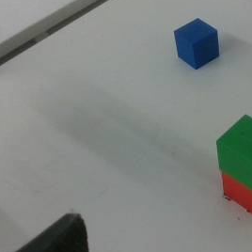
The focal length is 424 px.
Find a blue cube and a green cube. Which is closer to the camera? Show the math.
Blue cube: pixel (195, 42), depth: about 65.2 cm
Green cube: pixel (249, 148), depth: about 43.1 cm
Comparison: 43.1 < 65.2
Closer: green cube
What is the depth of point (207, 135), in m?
0.586
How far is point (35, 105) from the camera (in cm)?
67.0
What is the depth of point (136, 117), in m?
0.624
